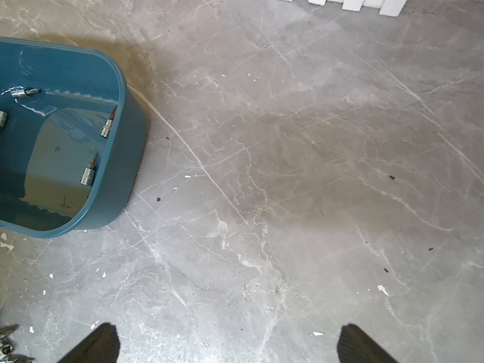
[request] Should you shift left or right to be lined up with the dark teal storage box seen at (8, 181)?
a) left
b) right
[reply] a
[request] Is the dark teal storage box seen at (8, 181) beyond where the jaws end up after a 400 millimeters advance along their pointing direction?
a) No
b) Yes
[reply] a
